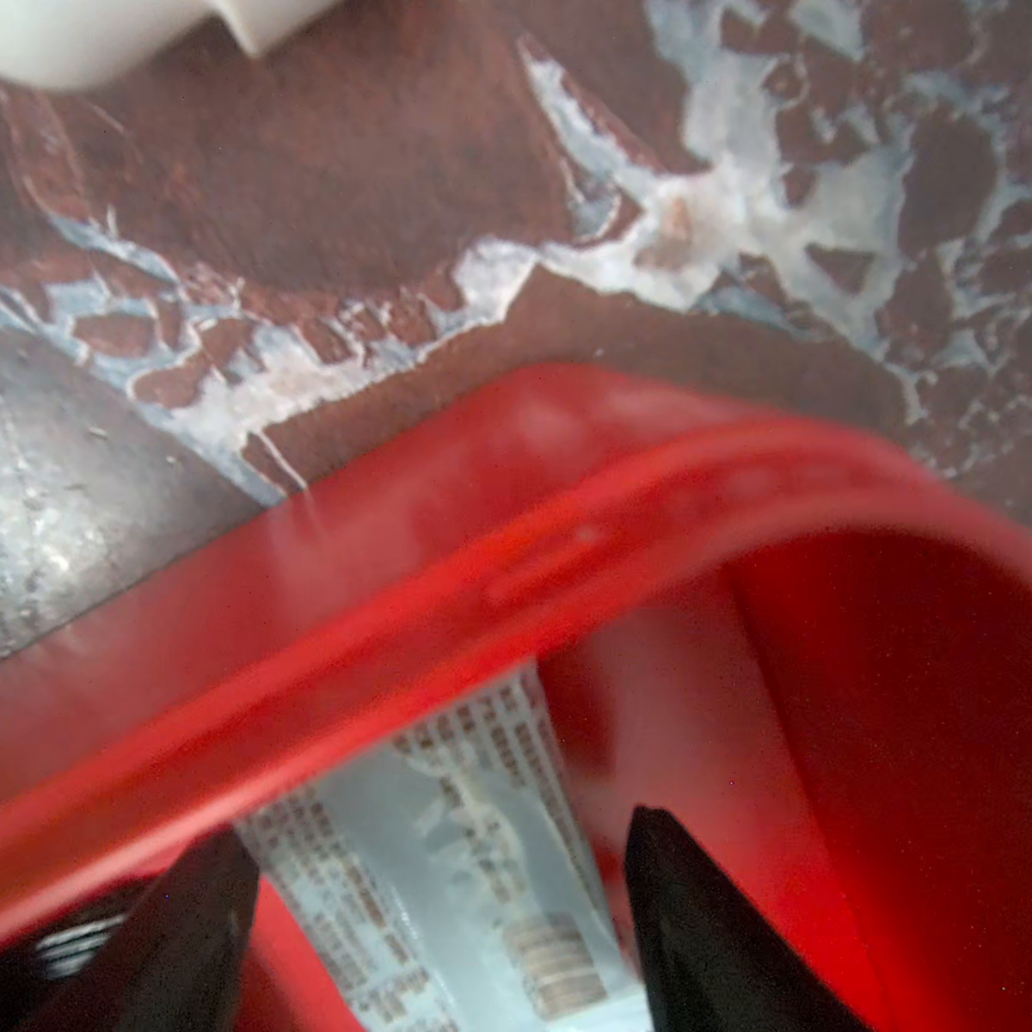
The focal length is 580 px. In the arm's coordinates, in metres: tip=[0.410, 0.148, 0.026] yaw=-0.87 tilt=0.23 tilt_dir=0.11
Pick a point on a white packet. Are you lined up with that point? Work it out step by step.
White packet: at (476, 849)
Where the gripper would land: (443, 838)
Error right in the image ≈ 0.004 m
Error up in the image ≈ 0.006 m
Image right, in the arm's axes = (cos(yaw), sin(yaw)) = (cos(-0.87), sin(-0.87)) = (0.645, -0.764)
Image up, in the arm's axes = (-sin(yaw), cos(yaw)) = (0.764, 0.645)
Move = error right × image right + error up × image up = 0.004 × (0.645, -0.764) + 0.006 × (0.764, 0.645) = (0.007, 0.001) m
New position = tip + move = (0.410, 0.148) + (0.007, 0.001) = (0.417, 0.149) m
Length of the move = √(0.007² + 0.001²) = 0.007 m
Lined up (within 0.02 m)? 0.007 < 0.02, so yes
